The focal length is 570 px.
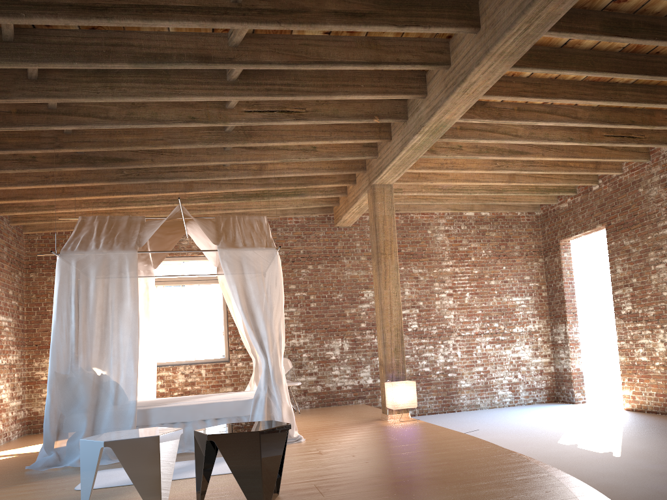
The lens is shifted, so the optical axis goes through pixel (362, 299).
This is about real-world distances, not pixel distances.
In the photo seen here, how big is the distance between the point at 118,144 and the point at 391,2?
3.28 meters

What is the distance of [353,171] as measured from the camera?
25.8 ft

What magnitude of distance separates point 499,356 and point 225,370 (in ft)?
16.4

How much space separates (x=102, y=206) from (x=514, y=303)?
729cm

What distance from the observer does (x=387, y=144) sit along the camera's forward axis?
22.8 feet

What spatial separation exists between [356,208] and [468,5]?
14.9 ft

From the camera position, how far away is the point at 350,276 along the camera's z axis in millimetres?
10177

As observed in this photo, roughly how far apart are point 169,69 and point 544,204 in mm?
7961

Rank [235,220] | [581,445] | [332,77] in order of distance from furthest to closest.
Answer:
[235,220] → [581,445] → [332,77]

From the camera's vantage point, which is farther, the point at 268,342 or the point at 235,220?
the point at 235,220

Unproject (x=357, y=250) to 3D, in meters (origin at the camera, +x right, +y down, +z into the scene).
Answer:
(-0.09, -0.87, 10.26)

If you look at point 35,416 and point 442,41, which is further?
point 35,416

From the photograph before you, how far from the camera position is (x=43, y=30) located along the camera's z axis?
4.26 metres

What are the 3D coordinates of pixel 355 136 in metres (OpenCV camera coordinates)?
(-0.09, -1.89, 6.66)

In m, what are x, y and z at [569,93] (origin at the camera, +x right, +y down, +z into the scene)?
(2.18, -2.18, 6.06)

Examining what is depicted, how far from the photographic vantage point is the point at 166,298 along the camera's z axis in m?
9.47

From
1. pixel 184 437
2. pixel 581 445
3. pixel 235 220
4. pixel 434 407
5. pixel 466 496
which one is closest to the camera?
pixel 466 496

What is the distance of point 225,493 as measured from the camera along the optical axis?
3977 millimetres

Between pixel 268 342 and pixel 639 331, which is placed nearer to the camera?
pixel 268 342

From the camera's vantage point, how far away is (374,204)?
764 centimetres

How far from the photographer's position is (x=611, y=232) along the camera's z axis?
364 inches

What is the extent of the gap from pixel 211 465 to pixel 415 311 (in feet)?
23.0

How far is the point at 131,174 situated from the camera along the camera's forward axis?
23.4 feet
